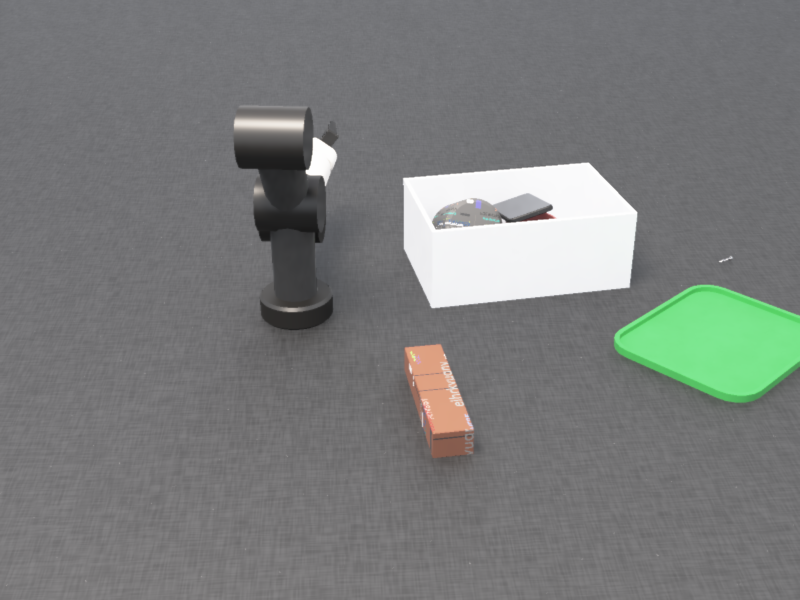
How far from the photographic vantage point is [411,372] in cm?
133.2

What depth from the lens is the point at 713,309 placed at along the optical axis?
4.988ft

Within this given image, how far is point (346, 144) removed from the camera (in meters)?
2.129

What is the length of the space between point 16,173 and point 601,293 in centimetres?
112.8

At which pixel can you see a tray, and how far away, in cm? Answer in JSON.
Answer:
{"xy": [716, 342], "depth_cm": 144.0}

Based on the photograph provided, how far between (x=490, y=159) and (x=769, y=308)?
0.701 meters

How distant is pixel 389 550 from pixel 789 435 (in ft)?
1.664

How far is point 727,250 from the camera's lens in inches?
66.69

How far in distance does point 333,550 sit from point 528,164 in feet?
3.641

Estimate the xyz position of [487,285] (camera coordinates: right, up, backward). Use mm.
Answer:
(126, 21, -1538)

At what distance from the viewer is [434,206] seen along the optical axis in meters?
1.679

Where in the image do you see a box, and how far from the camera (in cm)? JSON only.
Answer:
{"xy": [438, 402], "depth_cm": 126.2}

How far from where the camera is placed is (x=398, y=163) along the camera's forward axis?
2036mm

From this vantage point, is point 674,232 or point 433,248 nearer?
point 433,248

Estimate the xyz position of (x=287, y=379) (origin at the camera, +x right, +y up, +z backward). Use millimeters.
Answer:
(-144, -102, -1374)

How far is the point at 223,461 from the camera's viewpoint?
1224 millimetres

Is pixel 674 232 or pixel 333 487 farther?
pixel 674 232

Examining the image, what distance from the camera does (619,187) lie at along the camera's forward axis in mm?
1923

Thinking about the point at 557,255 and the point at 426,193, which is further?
the point at 426,193
